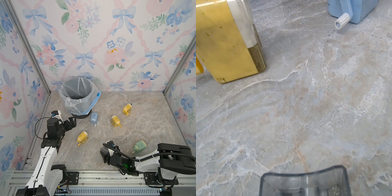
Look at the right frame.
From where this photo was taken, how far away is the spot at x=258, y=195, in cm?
13.3
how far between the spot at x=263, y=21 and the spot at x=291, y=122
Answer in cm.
18.7
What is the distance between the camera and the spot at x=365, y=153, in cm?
13.4
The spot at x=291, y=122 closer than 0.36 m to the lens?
Yep
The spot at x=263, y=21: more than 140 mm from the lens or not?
Yep
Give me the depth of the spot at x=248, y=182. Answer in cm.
14.1
